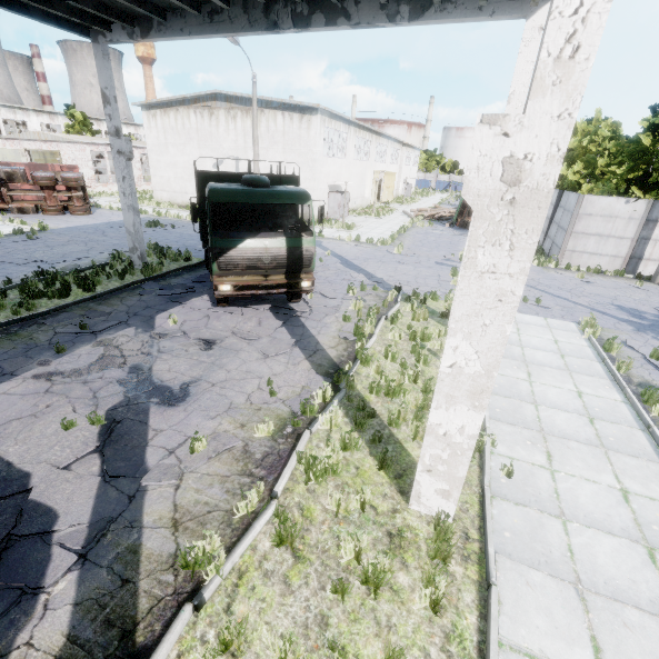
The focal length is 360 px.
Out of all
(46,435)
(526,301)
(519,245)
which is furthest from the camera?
(526,301)

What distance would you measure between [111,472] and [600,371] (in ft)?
36.1

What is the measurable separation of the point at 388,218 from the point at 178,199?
19.7 m

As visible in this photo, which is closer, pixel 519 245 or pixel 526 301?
pixel 519 245

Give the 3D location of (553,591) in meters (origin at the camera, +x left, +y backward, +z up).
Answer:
(-2.64, -4.18, -3.08)

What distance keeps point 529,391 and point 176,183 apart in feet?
110

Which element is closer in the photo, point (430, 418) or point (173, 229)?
point (430, 418)

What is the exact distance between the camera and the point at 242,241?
9.56m

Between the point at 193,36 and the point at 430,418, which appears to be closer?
the point at 430,418

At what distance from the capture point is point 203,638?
356 cm

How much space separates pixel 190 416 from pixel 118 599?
311 centimetres

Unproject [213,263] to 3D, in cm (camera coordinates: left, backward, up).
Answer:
(310, -950, 175)

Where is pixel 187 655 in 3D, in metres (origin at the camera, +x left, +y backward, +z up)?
(1.39, -3.43, -3.19)

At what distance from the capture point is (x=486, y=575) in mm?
4309

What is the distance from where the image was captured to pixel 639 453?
21.2ft

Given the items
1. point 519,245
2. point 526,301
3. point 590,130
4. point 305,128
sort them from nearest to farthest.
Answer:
point 519,245 < point 526,301 < point 305,128 < point 590,130

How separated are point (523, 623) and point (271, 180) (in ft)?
39.4

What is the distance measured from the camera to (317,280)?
1485 centimetres

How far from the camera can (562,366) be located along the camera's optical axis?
30.6ft

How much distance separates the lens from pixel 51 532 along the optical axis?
4432mm

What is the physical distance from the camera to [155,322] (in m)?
10.2

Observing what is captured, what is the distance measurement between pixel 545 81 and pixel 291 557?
549 cm

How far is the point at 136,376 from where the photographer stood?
7.70m
